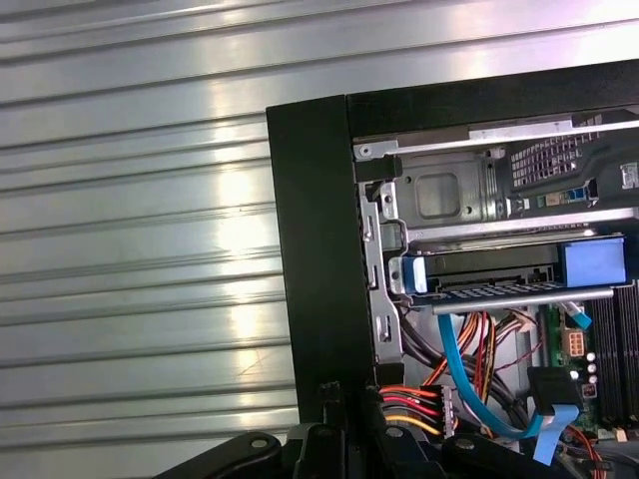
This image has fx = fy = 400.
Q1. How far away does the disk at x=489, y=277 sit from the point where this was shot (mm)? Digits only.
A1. 190

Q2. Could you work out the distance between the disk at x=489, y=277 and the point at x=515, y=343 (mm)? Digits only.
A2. 183

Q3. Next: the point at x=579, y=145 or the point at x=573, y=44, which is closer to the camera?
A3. point at x=579, y=145

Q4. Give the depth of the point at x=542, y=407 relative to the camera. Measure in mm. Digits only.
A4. 136

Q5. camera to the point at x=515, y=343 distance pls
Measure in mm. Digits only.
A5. 336

